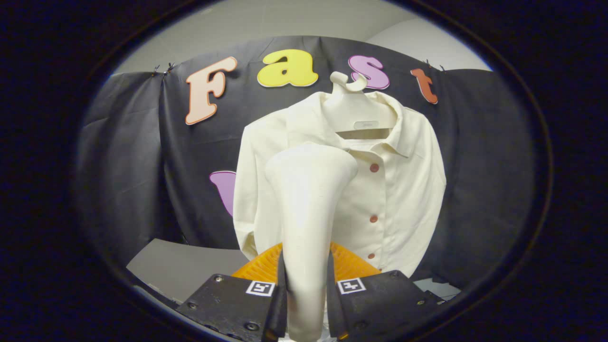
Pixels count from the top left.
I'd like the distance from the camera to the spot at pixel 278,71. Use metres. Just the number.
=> 0.467
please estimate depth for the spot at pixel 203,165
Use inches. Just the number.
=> 21.0
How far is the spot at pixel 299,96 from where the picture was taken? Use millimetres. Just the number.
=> 509
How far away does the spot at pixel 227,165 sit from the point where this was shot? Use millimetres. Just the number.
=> 546
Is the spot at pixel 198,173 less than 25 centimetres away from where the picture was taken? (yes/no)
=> no
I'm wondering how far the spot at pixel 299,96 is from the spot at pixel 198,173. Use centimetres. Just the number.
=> 54.0
